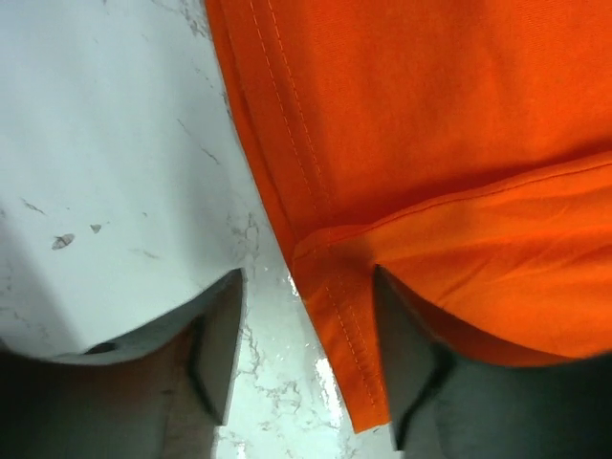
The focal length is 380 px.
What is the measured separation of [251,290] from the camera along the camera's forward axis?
0.529ft

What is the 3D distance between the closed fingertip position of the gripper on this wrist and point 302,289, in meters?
0.008

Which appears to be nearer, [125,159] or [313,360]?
[125,159]

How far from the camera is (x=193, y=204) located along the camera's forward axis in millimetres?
146

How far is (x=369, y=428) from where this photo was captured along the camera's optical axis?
7.16 inches

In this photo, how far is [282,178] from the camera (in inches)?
5.47

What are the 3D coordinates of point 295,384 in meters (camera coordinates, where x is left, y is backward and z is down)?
(0.008, -0.183, 0.075)

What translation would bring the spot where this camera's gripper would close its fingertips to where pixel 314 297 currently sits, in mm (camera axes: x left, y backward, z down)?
(-3, -7, 9)

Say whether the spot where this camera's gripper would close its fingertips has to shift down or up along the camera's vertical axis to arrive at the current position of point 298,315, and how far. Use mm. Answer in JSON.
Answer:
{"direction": "down", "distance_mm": 19}

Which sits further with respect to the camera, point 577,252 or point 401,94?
point 577,252

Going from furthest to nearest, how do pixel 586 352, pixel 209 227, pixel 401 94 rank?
pixel 586 352 → pixel 209 227 → pixel 401 94

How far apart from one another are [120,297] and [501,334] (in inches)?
6.71

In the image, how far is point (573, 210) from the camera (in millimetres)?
147

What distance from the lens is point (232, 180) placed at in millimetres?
143

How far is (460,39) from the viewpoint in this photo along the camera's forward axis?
0.123m

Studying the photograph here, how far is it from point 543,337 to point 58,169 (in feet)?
0.708

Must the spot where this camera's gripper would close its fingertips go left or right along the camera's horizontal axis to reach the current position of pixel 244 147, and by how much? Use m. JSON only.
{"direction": "left", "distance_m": 0.023}

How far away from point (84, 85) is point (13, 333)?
0.117m

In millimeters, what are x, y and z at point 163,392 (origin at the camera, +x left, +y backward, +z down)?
(25, -62, 27)

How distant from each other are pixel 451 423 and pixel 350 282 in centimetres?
9.4

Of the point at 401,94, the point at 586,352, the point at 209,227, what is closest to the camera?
the point at 401,94

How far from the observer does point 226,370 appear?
0.107 m

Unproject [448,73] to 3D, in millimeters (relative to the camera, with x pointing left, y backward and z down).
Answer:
(-47, -127, -54)

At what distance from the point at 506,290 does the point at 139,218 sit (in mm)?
156

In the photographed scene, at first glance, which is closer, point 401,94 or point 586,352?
point 401,94

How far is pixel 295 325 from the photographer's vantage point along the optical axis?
16.9 centimetres

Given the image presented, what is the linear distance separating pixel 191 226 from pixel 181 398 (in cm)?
8.8
